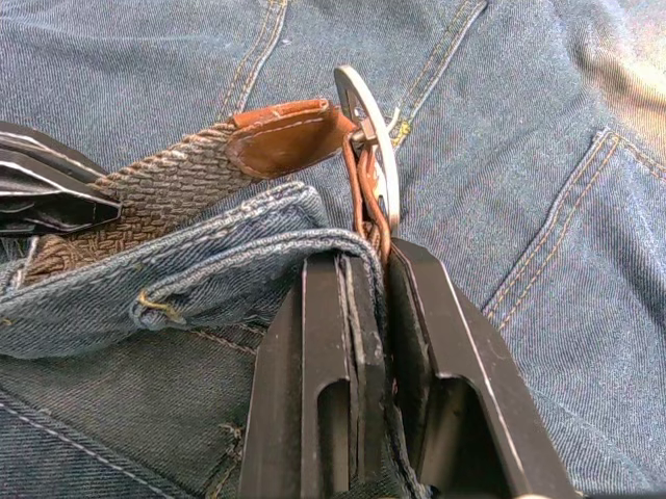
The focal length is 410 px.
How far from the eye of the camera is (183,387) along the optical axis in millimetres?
126

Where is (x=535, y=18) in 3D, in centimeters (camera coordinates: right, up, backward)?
(12.7, 14.3, -25.4)

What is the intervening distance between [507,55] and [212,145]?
20.1 cm

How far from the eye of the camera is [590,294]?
0.568 ft

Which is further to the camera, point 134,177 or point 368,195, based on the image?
point 134,177

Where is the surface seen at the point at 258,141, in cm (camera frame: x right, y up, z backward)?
(-2.1, 3.0, -11.7)

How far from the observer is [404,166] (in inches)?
7.73

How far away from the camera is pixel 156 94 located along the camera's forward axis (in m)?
0.201

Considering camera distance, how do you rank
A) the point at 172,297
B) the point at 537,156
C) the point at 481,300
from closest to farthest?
1. the point at 172,297
2. the point at 481,300
3. the point at 537,156

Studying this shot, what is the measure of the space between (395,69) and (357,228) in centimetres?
17.4

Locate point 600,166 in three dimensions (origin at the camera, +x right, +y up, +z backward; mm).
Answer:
(139, 41, -211)

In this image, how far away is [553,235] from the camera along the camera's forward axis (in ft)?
0.608

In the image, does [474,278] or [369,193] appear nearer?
[369,193]

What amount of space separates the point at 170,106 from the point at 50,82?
0.184 feet

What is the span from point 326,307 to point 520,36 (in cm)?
25.2

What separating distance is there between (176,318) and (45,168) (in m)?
0.074

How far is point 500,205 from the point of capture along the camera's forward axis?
19.0 centimetres

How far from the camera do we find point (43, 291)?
3.47 inches

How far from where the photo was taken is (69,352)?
0.110 metres

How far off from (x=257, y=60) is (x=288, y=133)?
0.132 meters

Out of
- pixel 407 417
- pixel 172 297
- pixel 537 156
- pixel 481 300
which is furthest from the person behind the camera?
pixel 537 156

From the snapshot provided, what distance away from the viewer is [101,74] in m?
0.200
